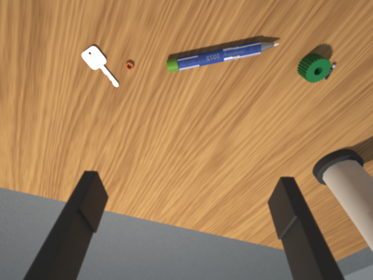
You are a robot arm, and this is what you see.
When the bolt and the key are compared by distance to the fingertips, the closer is the key.
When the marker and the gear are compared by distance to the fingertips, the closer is the marker.
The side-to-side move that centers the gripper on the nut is 0.086 m to the left.
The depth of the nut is 0.279 m.
